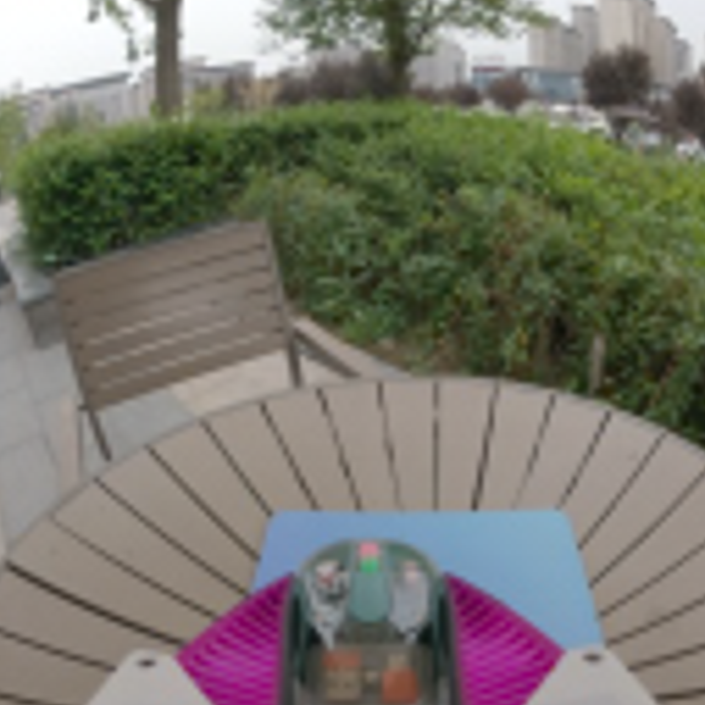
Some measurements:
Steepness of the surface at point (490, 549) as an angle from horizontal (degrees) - 1°
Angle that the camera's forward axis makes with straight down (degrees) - 62°
